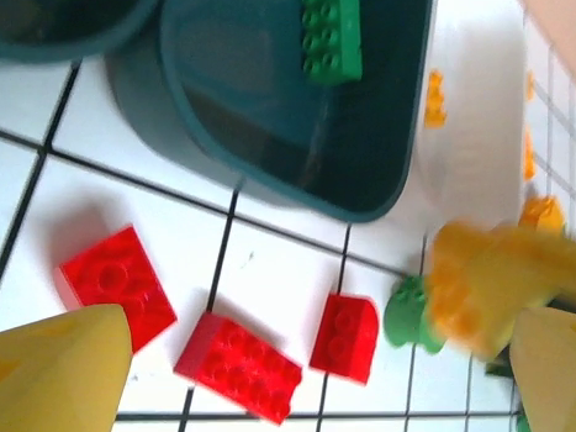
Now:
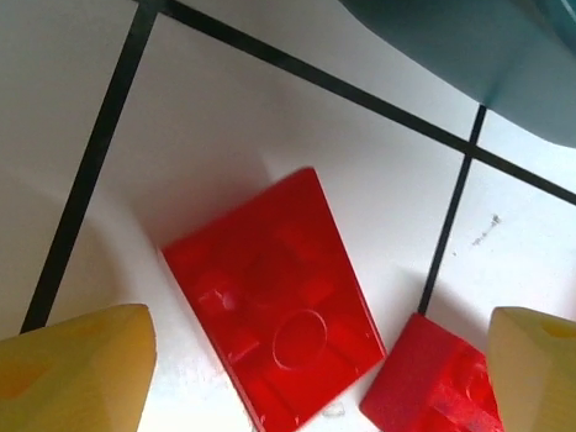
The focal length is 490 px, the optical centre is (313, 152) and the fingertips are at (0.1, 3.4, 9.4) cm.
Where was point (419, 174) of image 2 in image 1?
[198, 229]
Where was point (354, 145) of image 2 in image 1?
[158, 214]
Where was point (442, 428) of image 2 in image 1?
[216, 365]
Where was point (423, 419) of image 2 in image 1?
[205, 361]
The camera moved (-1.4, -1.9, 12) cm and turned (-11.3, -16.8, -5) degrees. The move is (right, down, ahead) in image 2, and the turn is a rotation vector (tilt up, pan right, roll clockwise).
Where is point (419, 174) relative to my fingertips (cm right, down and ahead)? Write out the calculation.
Same point in image 1: (198, 229)
Lens distortion: small
Corrected for the turn = (198, 229) rotated by (11.3, 16.8, 5) degrees = (343, 127)
Shift in x = 343 - 419 = -76 px
Pixels from centre = 343 - 313 = 30 px
Depth = (focal length × move right - pixels from centre × move ahead) / shift = (490 × (-1.4) - 30 × 12) / (-76) = (-686 - 360) / (-76) = -1046 / (-76) = 13.8 cm
Right of the camera = (x - centre x) × depth / focal length = (419 - 313) × 13.8 / 490 = 3.0 cm
Down from the camera = (y - centre y) × depth / focal length = (174 - 152) × 13.8 / 490 = 0.6 cm
Offset = (right, down, depth) - fingertips = (3.0, 0.6, 13.8) - (0.1, 3.4, 9.4) = (2.9, -2.8, 4.4) cm
Between the fingers? no
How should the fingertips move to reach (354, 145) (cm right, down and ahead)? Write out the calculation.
Same point in image 1: (158, 214)
Lens distortion: small
Corrected for the turn = (158, 214) rotated by (11.3, 16.8, 5) degrees = (307, 109)
Shift in x = 307 - 354 = -47 px
Pixels from centre = 307 - 313 = -6 px
Depth = (focal length × move right - pixels from centre × move ahead) / shift = (490 × (-1.4) - (-6) × 12) / (-47) = (-686 - (-72)) / (-47) = -614 / (-47) = 13.1 cm
Right of the camera = (x - centre x) × depth / focal length = (354 - 313) × 13.1 / 490 = 1.1 cm
Down from the camera = (y - centre y) × depth / focal length = (145 - 152) × 13.1 / 490 = -0.2 cm
Offset = (right, down, depth) - fingertips = (1.1, -0.2, 13.1) - (0.1, 3.4, 9.4) = (1.0, -3.6, 3.7) cm
Between the fingers? no
